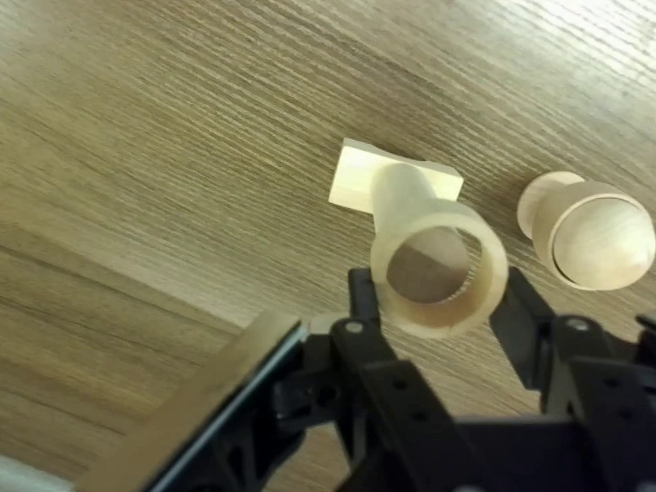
1. How far does the camera sit from the point at (633, 300)? Tell me briefly.
Roughly 297mm.
2. What's the range from the camera to the point at (222, 437)? Tell me briefly.
About 97mm.
3. Need depth of the point at (255, 302) from the camera. Tell me briefly.
About 316mm.
4. Report the depth value at the point at (468, 81). Tell me briefly.
The camera is 262mm from the point at (468, 81).
5. How far into the scene is the point at (20, 97), counting from the camera? Tell me briefly.
Its depth is about 283mm.
6. The point at (178, 218) is how far from the camera? Tell me briefly.
Maybe 301mm.
7. Tell me the distance from the viewpoint to the point at (219, 156). Tell me briefly.
The camera is 286mm from the point at (219, 156).
